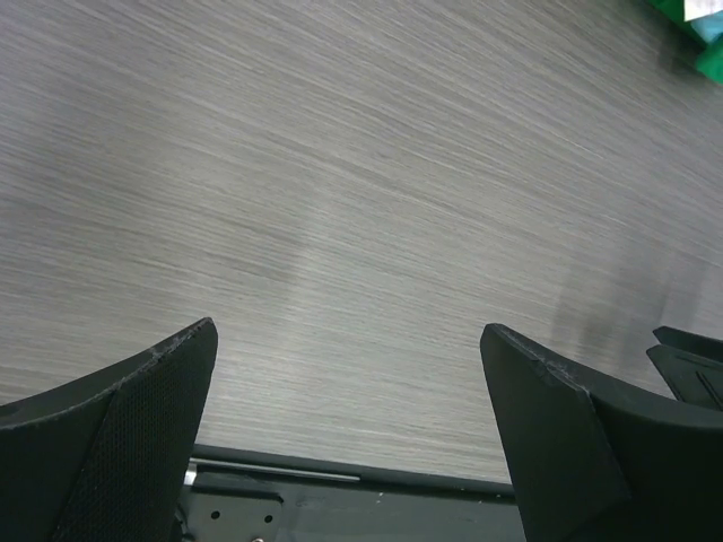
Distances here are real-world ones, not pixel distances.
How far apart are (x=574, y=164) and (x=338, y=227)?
0.242 meters

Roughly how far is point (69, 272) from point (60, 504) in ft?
0.840

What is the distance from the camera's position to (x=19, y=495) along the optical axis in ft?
0.199

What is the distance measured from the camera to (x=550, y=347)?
1.414 ft

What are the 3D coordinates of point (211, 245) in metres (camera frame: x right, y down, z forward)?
(-0.105, -0.019, 0.309)

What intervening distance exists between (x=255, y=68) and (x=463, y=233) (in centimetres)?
20.8

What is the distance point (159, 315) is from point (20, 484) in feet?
0.848

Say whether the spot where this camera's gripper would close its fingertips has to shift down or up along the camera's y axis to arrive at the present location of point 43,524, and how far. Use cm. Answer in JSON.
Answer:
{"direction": "down", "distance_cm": 2.0}

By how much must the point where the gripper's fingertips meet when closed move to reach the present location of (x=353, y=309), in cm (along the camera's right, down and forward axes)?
(-0.4, 1.1, 20.3)

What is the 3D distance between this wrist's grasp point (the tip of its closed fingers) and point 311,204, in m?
0.198

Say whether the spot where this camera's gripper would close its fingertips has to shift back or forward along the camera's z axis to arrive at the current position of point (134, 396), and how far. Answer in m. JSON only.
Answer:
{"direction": "back", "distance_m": 0.058}

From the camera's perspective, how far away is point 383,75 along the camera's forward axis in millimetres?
341

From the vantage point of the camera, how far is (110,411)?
0.082 metres

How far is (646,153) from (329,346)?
1.245ft

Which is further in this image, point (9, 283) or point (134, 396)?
point (9, 283)

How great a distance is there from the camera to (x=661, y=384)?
49.5cm

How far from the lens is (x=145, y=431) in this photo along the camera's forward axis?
0.316 ft

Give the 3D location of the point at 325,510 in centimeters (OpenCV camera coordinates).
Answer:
(-3.0, 19.4, 36.0)

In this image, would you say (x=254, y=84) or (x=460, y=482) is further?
(x=460, y=482)

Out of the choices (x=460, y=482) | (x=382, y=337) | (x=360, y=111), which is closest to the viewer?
(x=360, y=111)

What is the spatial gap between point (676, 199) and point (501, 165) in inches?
9.17

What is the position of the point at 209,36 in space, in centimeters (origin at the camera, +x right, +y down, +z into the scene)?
(-10.3, -15.9, 29.5)

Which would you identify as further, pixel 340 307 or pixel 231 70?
pixel 340 307

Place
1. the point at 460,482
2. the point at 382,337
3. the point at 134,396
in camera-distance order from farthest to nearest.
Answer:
the point at 460,482, the point at 382,337, the point at 134,396

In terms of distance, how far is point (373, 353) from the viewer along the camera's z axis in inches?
14.29

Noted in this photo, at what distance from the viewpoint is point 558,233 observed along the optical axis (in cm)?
41.9

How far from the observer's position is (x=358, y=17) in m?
0.330
